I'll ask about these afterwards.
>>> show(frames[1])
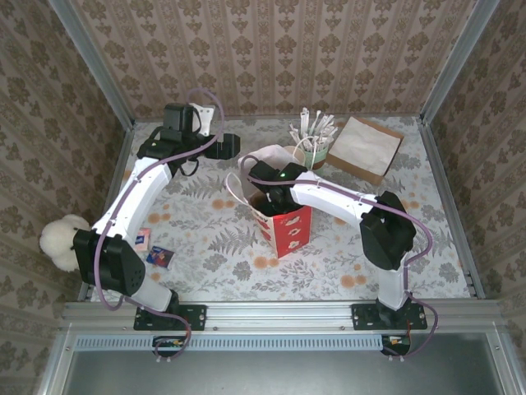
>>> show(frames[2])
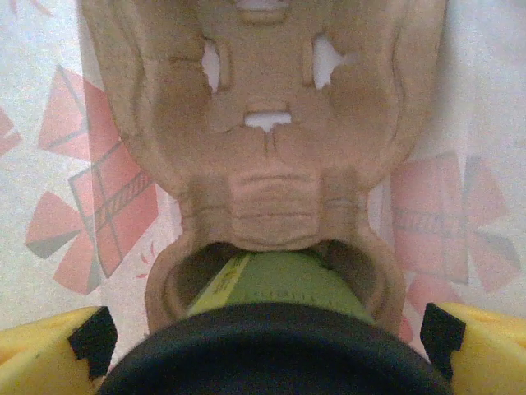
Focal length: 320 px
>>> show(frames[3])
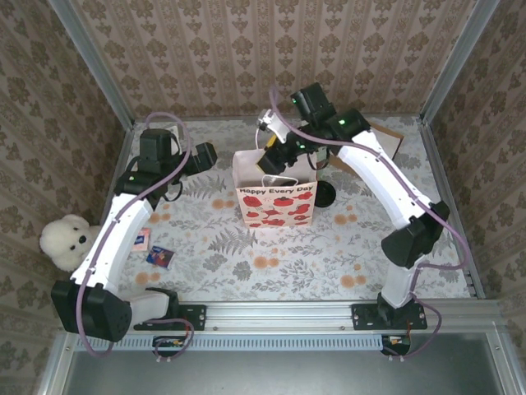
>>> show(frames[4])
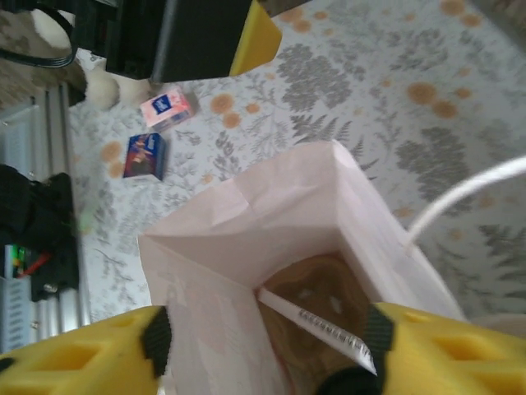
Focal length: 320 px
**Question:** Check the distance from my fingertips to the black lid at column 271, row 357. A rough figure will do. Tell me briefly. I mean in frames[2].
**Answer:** 3 cm in a straight line.

